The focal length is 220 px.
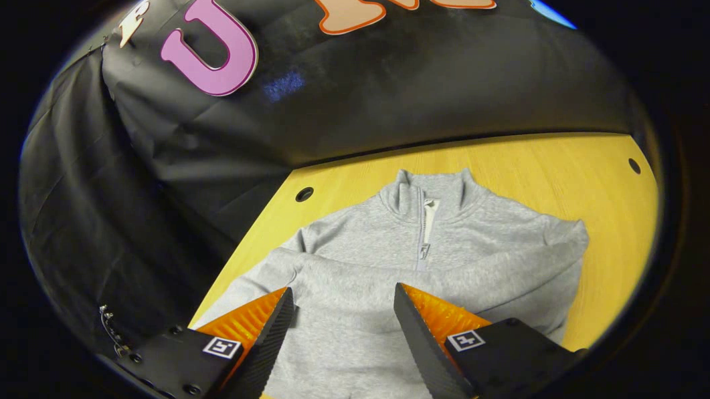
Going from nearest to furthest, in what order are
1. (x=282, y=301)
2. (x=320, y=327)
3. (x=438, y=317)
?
1. (x=438, y=317)
2. (x=282, y=301)
3. (x=320, y=327)

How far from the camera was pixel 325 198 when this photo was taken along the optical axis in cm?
50.6

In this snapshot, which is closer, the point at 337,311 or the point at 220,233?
the point at 337,311

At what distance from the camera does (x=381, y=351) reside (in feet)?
0.596

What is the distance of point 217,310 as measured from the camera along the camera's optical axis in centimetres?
29.1

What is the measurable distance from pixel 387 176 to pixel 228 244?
0.707m

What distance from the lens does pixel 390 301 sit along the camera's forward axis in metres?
0.228

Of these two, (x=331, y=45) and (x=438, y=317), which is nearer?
(x=438, y=317)

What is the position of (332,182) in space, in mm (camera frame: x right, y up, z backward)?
(-58, 50, -543)

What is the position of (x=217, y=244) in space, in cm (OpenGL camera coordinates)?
(-56.4, -21.6, -73.7)

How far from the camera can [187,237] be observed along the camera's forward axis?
0.675 m

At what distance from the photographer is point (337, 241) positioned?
1.242ft

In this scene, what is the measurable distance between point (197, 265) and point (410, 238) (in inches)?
35.42

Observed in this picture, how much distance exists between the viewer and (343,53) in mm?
318

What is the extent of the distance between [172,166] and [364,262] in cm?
70.8

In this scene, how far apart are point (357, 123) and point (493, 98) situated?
0.310 m

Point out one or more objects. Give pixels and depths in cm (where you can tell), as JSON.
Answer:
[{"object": "sweater", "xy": [378, 301], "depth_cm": 23.4}, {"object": "tabletop", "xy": [579, 174]}]

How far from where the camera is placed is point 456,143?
1.457 ft
